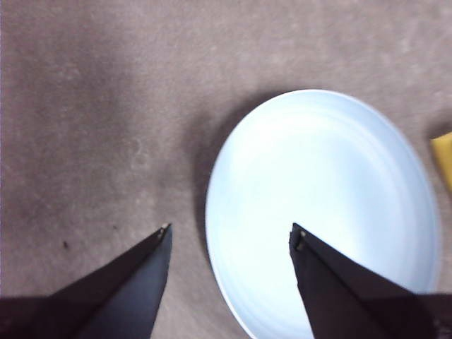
Q: The sponge would fall on which page of a book spread, right or left, if the image is printed mirrored?
A: left
Q: If the hand sits mid-frame, which side of it, left or right, has less room to spare because of the sponge?
A: right
